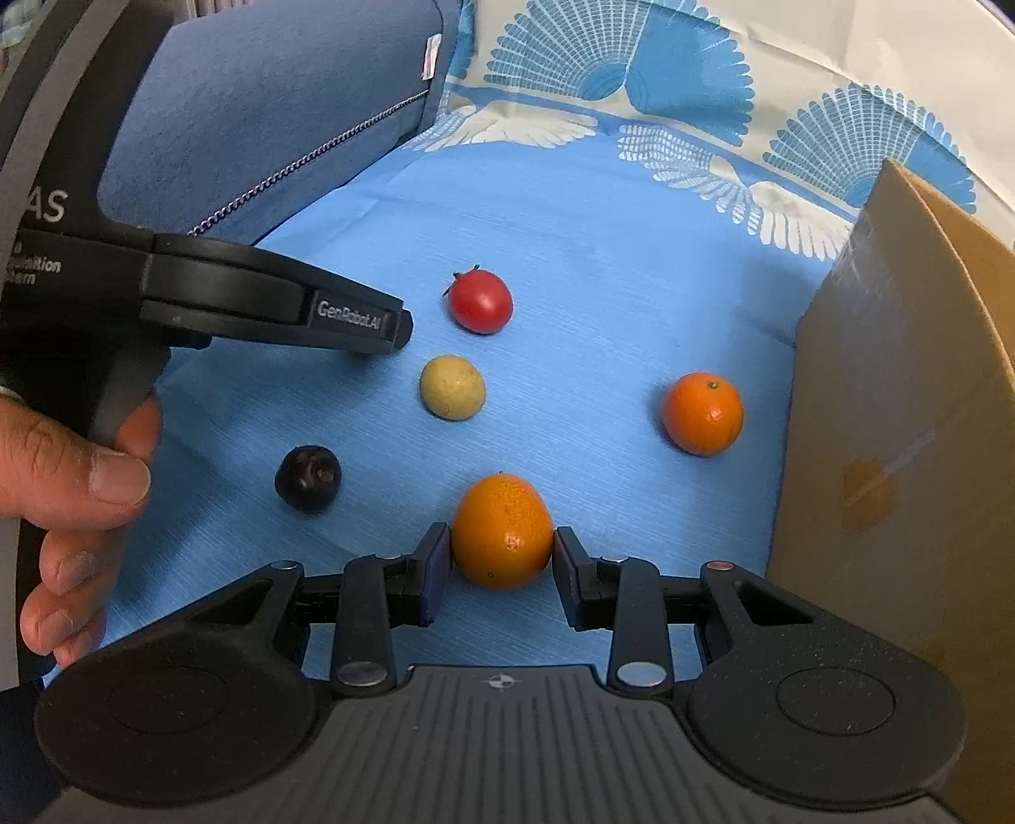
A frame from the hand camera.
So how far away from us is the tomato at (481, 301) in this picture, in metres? Estimated at 0.23 metres.
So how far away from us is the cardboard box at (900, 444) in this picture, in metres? Estimated at 0.12 metres.
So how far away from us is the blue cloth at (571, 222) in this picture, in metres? Estimated at 0.30 metres.
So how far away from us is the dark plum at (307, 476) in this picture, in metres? Estimated at 0.17 metres.
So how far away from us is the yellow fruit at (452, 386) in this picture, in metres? Estimated at 0.20 metres.
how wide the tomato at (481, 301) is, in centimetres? My estimate is 4 centimetres.
